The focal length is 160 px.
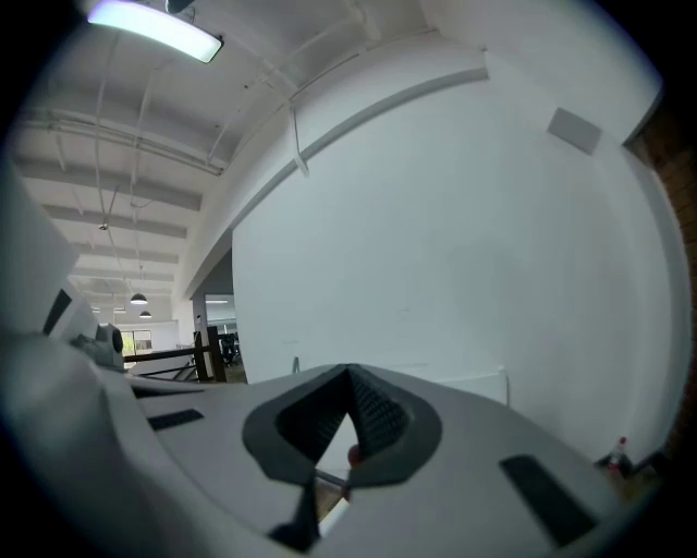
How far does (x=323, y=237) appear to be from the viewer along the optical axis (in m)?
0.768

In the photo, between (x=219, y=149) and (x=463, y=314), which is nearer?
(x=463, y=314)

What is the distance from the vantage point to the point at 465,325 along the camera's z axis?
453 mm

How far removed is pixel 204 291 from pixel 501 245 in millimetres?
4721

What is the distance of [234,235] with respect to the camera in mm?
1331

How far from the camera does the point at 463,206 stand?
471mm

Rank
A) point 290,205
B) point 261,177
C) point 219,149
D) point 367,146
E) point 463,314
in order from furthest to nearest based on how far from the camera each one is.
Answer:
point 219,149 → point 261,177 → point 290,205 → point 367,146 → point 463,314

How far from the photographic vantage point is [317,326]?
2.469 ft

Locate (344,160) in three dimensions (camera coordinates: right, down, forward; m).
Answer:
(-0.027, -0.617, 0.740)

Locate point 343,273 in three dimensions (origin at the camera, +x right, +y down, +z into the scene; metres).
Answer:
(-0.027, -0.032, 0.699)

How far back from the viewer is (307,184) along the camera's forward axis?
862 mm

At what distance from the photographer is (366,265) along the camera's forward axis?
64.7cm

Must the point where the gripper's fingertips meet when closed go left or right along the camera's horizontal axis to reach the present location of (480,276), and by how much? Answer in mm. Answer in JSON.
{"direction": "right", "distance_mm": 418}

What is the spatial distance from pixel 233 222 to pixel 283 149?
31.28 inches

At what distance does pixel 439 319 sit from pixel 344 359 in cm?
41.7

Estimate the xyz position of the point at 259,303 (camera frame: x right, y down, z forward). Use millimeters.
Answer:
(-604, 154, 1019)

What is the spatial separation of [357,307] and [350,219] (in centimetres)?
38.2

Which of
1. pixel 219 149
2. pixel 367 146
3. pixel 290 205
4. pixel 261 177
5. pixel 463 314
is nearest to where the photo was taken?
pixel 463 314

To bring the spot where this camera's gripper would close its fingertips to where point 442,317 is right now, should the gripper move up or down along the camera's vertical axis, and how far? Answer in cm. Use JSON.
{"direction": "down", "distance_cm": 6.9}

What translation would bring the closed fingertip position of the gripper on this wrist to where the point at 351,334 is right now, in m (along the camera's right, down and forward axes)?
(0.012, 0.168, 0.556)

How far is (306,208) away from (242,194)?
0.929 metres

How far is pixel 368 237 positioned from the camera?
0.649 meters

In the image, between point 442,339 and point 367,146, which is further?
point 367,146

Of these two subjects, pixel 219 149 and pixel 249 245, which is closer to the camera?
pixel 249 245

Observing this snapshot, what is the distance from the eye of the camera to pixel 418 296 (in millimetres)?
539

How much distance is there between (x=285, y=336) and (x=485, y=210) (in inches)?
41.94

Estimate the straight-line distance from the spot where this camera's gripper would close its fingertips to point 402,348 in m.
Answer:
0.523
